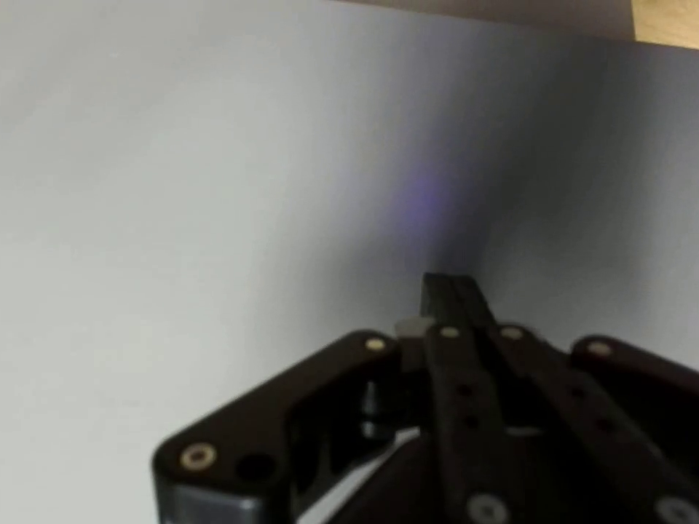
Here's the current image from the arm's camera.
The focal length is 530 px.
In camera coordinates, the surface at (538, 487) has a depth of 0.09 metres.
Weighing the surface at (614, 350) against the surface at (175, 492) for camera distance, the nearer is the surface at (175, 492).
The Euclidean distance from the surface at (664, 382) to the surface at (550, 482) measures 0.04 metres.
